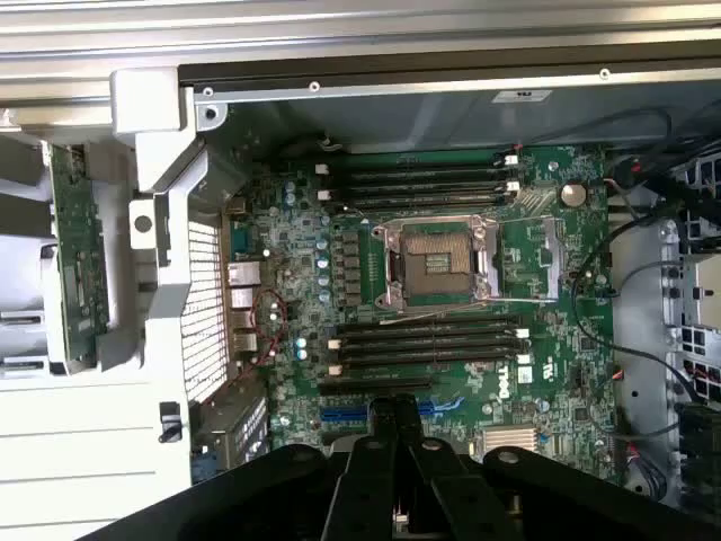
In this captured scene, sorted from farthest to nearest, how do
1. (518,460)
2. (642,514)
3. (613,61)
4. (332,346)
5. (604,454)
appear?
(604,454), (332,346), (613,61), (518,460), (642,514)

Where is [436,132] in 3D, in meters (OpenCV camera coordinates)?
(0.054, -0.100, 0.310)

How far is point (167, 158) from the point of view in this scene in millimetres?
211

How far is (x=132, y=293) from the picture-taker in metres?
0.374

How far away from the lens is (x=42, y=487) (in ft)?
1.241

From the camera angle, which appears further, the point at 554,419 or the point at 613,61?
the point at 554,419

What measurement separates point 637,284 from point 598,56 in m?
0.227

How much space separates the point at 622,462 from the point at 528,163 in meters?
0.258

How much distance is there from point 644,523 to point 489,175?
0.308 m

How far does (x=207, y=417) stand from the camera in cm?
27.2

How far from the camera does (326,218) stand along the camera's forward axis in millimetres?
352

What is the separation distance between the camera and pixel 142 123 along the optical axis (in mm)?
208

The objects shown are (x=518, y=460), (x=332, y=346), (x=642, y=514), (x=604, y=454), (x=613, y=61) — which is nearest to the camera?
(x=642, y=514)

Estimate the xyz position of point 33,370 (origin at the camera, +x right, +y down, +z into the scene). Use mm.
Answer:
(-260, 75, 349)

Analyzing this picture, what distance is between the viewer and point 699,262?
0.336 metres

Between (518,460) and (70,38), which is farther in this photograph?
(70,38)

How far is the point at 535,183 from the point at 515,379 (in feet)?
0.525

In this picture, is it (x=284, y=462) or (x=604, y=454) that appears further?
(x=604, y=454)

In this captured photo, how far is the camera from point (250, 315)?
1.118 feet

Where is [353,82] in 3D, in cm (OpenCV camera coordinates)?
(-0.3, -9.0, 20.7)

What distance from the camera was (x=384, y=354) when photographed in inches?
14.10

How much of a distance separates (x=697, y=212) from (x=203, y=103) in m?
0.352

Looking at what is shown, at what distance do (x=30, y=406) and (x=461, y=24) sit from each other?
0.488 m
